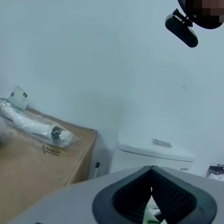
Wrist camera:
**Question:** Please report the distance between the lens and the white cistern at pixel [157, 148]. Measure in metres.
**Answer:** 0.345 m, roughly.

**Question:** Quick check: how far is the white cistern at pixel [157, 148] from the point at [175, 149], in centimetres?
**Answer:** Around 10.7 cm, point to point.

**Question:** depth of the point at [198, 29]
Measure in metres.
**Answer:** Approximately 0.427 m.

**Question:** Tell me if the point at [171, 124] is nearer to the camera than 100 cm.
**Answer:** Yes.

